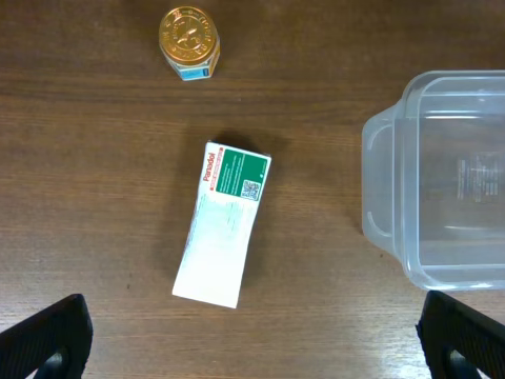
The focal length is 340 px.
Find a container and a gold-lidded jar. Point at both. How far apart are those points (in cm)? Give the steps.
Container: at (479, 174), depth: about 30.9 cm
Gold-lidded jar: at (188, 33), depth: about 23.5 cm
Gap across the image: about 26.6 cm
Depth gap = 30.9 - 23.5 = 7.4 cm
Distance = sqrt(gap across the image^2 + depth gap^2) = sqrt(26.6^2 + 7.4^2) = 27.6 cm
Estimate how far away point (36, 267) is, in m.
0.28
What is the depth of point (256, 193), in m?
0.26
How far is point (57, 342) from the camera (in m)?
0.08
